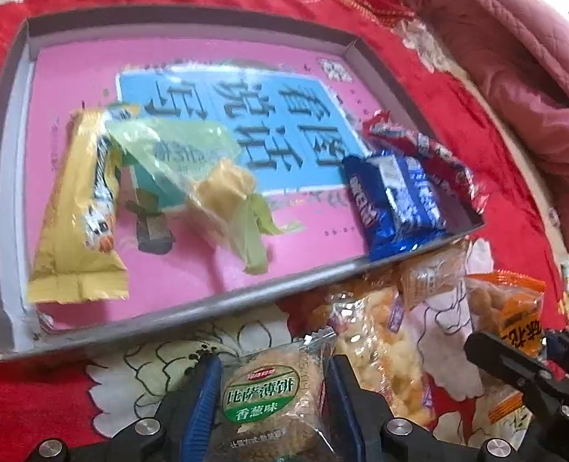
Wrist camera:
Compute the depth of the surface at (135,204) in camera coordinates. Roughly 0.151 meters from the viewpoint.
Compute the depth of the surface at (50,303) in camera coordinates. Roughly 0.102 meters from the viewpoint.
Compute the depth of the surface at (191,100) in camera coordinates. Roughly 0.199 meters from the viewpoint.
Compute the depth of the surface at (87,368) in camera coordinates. Roughly 0.106 meters from the viewpoint.
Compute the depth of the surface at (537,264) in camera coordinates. Roughly 0.313 meters from the viewpoint.
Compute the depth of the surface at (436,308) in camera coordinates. Roughly 0.210 meters from the viewpoint.
